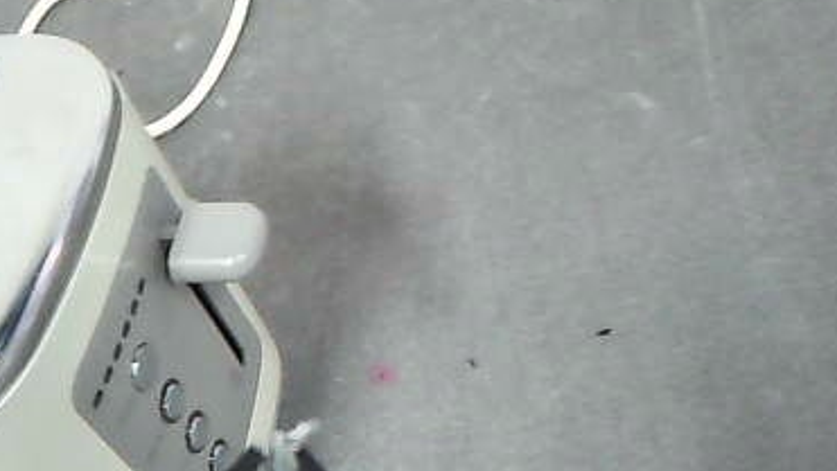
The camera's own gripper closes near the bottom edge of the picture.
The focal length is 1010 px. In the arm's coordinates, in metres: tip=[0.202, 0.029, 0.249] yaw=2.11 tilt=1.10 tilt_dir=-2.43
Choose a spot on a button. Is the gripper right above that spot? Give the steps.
Button: at (219, 242)
Where the gripper would land: below the picture
Gap right in the picture ≈ -0.056 m
Gap up in the picture ≈ 0.141 m
Picture right, in the arm's axes = (cos(yaw), sin(yaw)) = (cos(2.11), sin(2.11)) = (-0.513, 0.858)
Picture up, in the arm's axes = (-sin(yaw), cos(yaw)) = (-0.858, -0.513)
Move = gap right × picture right + gap up × picture up = -0.056 × (-0.513, 0.858) + 0.141 × (-0.858, -0.513) = (-0.092, -0.120) m
Goal = tip + move = (0.202, 0.029) + (-0.092, -0.120) = (0.110, -0.091) m
Length of the move = √((-0.092)² + (-0.120)²) = 0.151 m
Lined up (within 0.02 m)? 0.151 ≥ 0.02, so no
